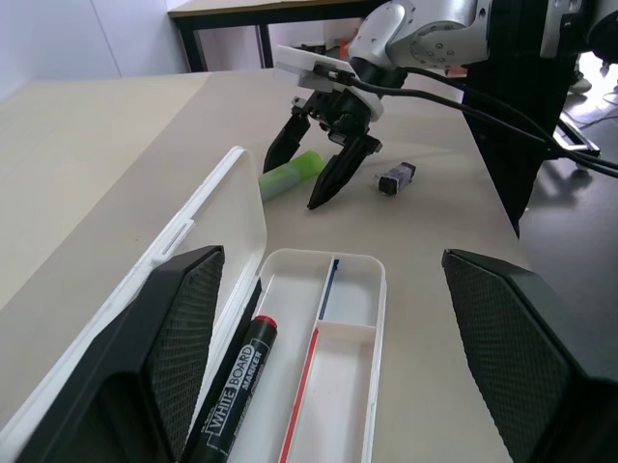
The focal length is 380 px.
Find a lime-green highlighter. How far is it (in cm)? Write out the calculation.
Location: (307, 166)
Endpoints: (284, 164), (295, 184)
Size in pixels = sqrt((295 - 284)^2 + (184 - 164)^2) = 23 px
Real size: about 2.1 cm
Depth = focal length * real size / size in pixels = 380 * 2.1 / 23 = 34.7 cm
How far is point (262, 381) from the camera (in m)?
0.202
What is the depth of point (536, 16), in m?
0.252
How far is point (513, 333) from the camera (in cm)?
6.9
